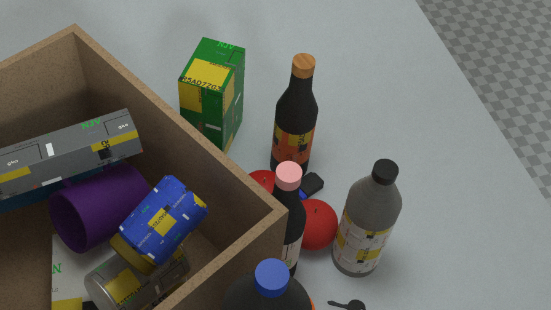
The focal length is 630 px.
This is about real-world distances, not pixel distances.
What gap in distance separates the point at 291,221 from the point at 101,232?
0.234 m

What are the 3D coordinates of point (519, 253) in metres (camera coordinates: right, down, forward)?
(0.362, 0.146, 0.935)

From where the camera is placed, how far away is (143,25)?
1172mm

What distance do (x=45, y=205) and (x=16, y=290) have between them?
134 millimetres

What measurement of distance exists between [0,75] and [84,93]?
0.492 feet

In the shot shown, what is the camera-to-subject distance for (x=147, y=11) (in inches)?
47.04

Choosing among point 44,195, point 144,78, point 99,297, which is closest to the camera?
point 99,297

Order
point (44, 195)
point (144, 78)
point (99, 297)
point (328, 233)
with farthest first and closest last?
point (144, 78) → point (328, 233) → point (44, 195) → point (99, 297)

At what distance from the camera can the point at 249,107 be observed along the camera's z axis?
1.070 m

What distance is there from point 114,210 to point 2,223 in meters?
0.226

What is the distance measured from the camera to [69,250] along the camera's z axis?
2.715 ft

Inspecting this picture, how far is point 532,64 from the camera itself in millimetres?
2146

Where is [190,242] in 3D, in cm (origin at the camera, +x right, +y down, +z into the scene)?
(-12.1, 12.5, 90.6)

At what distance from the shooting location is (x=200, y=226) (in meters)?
0.899

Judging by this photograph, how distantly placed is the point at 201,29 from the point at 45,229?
47.7cm

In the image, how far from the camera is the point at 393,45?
1187mm

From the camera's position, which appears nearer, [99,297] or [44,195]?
[99,297]

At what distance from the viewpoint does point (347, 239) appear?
0.829 metres

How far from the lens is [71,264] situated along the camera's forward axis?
815 mm

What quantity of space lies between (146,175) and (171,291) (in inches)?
8.45

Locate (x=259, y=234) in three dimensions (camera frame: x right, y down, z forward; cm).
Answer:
(-1.7, 8.4, 67.3)

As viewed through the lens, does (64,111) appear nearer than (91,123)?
No

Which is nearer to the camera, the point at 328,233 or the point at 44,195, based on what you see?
the point at 44,195
